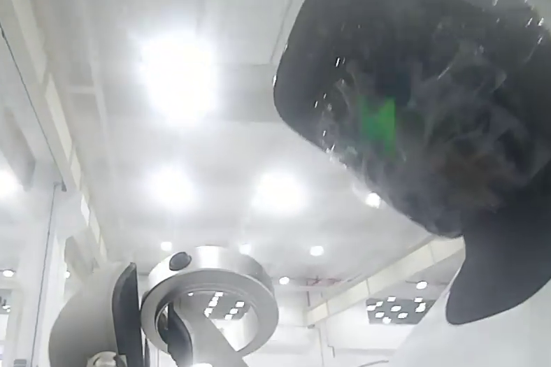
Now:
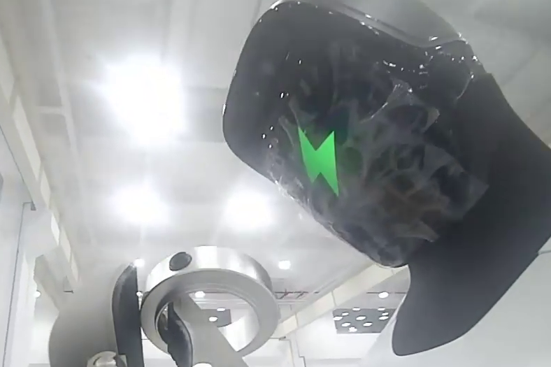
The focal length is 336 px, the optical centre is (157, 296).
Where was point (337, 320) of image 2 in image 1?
[370, 310]
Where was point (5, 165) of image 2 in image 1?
[38, 146]
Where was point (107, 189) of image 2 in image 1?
[137, 171]
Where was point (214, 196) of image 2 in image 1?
[246, 178]
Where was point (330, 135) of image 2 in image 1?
[390, 99]
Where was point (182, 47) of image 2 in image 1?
[217, 22]
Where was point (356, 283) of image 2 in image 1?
[394, 271]
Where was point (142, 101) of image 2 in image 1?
[174, 79]
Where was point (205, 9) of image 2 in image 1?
out of view
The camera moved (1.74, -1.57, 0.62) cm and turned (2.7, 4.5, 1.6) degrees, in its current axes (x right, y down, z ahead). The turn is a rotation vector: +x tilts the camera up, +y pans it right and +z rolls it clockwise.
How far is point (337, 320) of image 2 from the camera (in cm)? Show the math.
Match in image 1: (370, 310)
Lens distortion: small
Corrected for the turn = (370, 310) rotated by (-2.7, -4.5, -1.6) degrees = (336, 320)
Shift in x = 336 - 337 = -1 px, too small to triangulate
Depth ≈ 784.6 cm
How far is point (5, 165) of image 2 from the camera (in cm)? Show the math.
Match in image 1: (38, 146)
Lens distortion: small
Corrected for the turn = (38, 146) rotated by (-2.7, -4.5, -1.6) degrees = (6, 164)
Shift in x = 6 - 5 = 1 px, too small to triangulate
Depth ≈ 486.8 cm
